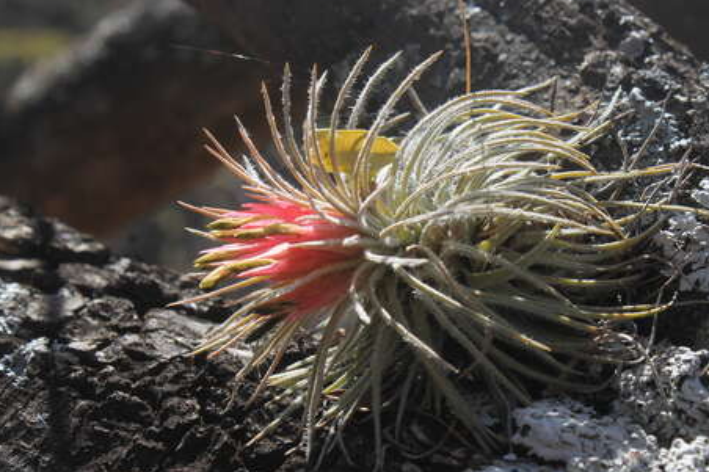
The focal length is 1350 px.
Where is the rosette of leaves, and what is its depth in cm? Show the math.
Pixel: (427, 254)
Edges: (196, 264), (676, 207)
Apparent size = sqrt((676 - 196)^2 + (264 - 207)^2) = 483 px
Physical size: about 10.0 cm
Depth = focal length * physical size / apparent size = 1350 * 10.0 / 483 = 28.0 cm
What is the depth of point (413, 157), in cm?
28.4
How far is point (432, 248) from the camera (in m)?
0.282
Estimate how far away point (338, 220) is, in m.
0.276
